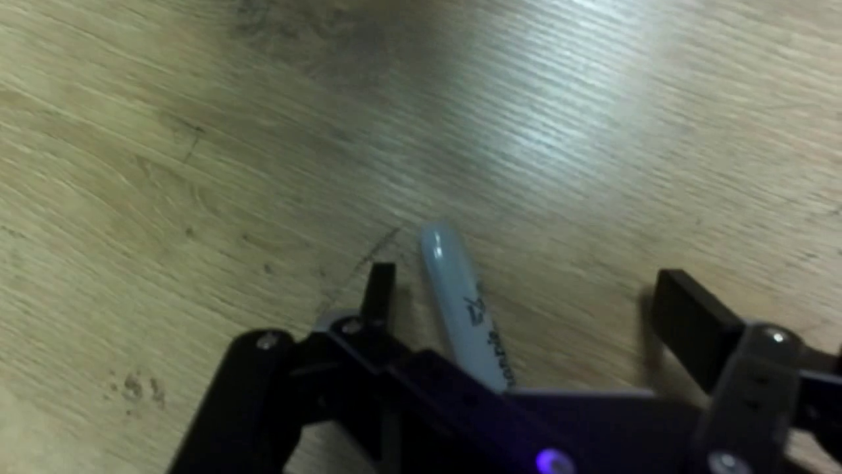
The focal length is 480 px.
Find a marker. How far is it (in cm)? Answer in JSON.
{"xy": [464, 305], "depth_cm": 15.5}
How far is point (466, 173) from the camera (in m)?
0.177
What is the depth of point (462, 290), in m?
0.156
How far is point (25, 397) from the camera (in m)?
0.185
